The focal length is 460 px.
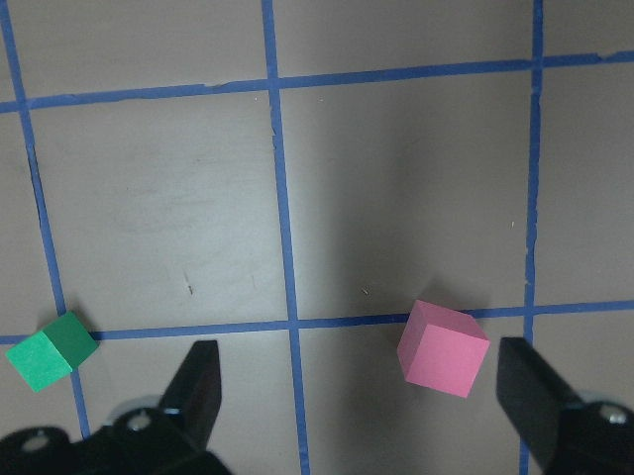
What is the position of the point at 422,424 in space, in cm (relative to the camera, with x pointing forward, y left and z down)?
(49.3, -10.4, 20.1)

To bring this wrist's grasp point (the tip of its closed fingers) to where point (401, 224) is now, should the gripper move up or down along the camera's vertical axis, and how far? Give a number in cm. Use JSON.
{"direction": "up", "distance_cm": 5.0}

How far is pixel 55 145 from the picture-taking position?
0.437 meters

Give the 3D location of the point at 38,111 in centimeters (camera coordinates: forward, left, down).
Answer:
(43.1, 26.8, -11.6)

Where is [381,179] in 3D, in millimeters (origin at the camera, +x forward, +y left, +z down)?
(438, -54, -53)

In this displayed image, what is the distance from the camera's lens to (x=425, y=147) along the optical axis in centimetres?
43.1

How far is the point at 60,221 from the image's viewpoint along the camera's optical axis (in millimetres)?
453

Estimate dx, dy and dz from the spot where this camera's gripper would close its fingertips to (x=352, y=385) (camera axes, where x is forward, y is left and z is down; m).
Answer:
(0.326, -0.017, 0.118)

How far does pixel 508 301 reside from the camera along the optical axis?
46.2 cm

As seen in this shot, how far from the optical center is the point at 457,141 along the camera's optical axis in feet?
1.409

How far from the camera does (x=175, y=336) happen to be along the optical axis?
1.567 feet

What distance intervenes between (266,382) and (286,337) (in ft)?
0.181

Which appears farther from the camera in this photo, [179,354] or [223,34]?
[179,354]

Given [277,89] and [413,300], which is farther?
[413,300]

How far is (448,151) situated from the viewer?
16.99 inches

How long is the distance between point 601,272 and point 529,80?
0.656 ft

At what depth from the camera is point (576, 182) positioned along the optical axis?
43.5 centimetres

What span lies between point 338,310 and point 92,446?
1.233ft

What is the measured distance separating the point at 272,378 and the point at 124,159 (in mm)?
264

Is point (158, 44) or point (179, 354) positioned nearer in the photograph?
point (158, 44)

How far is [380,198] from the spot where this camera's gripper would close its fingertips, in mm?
296

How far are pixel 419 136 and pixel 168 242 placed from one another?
262 millimetres

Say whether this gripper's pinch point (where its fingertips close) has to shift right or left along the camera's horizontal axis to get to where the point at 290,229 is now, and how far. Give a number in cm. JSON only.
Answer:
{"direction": "left", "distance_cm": 4.5}

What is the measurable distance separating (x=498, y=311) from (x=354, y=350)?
0.151 metres

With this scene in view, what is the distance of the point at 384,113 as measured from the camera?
0.425m
